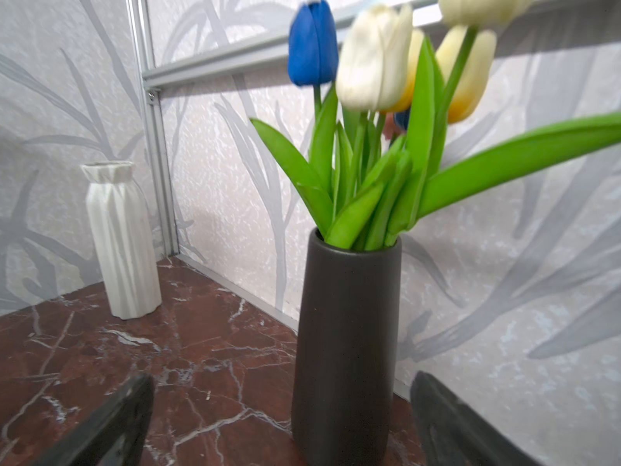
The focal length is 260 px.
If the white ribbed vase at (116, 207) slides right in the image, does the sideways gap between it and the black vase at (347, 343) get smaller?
yes

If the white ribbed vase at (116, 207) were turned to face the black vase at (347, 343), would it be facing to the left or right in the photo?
right

